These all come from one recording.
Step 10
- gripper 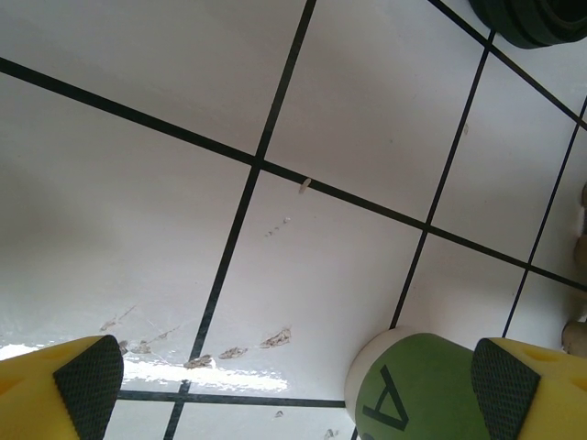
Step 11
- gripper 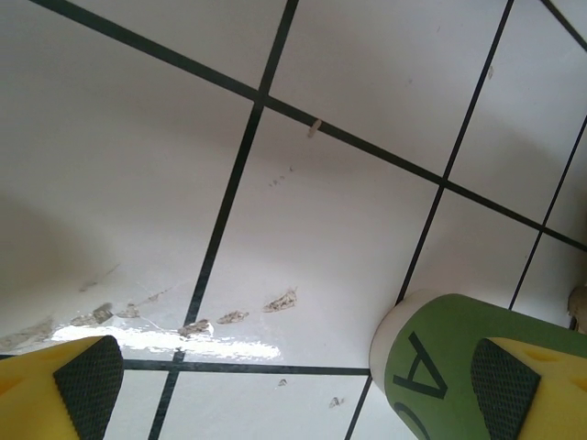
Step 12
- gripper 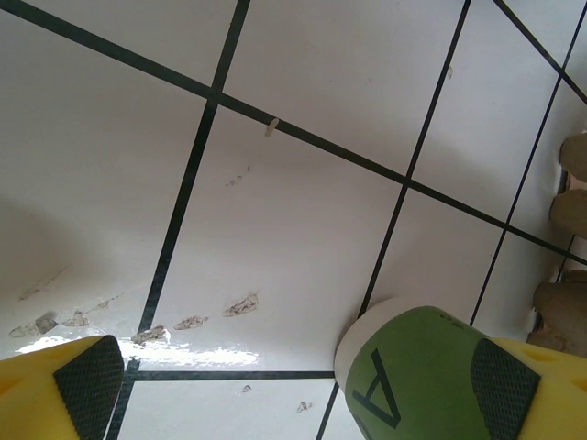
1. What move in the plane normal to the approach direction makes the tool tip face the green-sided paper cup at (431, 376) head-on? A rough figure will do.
Just 46 millimeters right and 29 millimeters down.
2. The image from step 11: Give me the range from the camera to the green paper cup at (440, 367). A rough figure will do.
That's 135 millimeters.
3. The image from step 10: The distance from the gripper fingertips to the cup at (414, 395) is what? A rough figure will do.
Distance is 81 millimeters.
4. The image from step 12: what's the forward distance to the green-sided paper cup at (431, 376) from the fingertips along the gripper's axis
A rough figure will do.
Something like 18 millimeters.
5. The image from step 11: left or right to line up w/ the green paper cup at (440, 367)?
Right, as far as I can tell.
